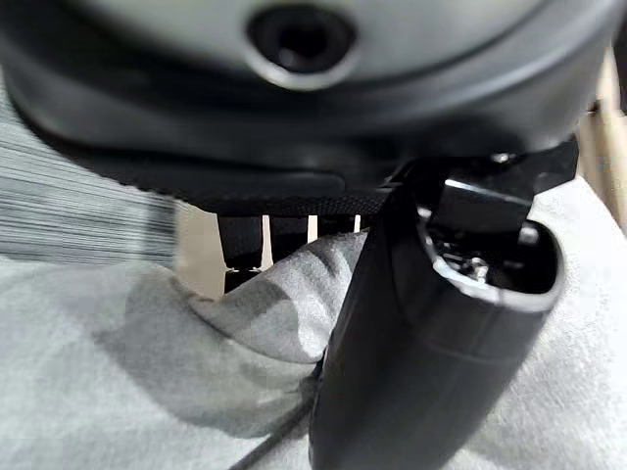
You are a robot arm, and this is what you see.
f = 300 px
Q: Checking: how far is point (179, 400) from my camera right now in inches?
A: 3.3
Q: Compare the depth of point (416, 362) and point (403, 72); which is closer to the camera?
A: point (403, 72)
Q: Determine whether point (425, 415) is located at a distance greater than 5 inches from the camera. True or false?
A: false
